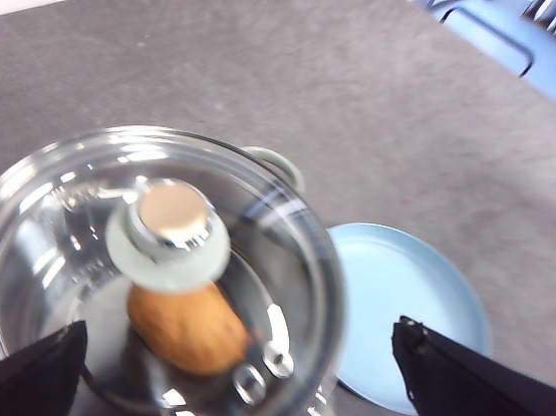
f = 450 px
Which object is farther from the gripper's fingertips in 3D space, the lid at (32, 270) or the potato at (191, 330)?

The lid

With fingertips that can travel 61 cm in a straight line, would the gripper fail to reach the plate at (396, 275)? Return a boolean.

False

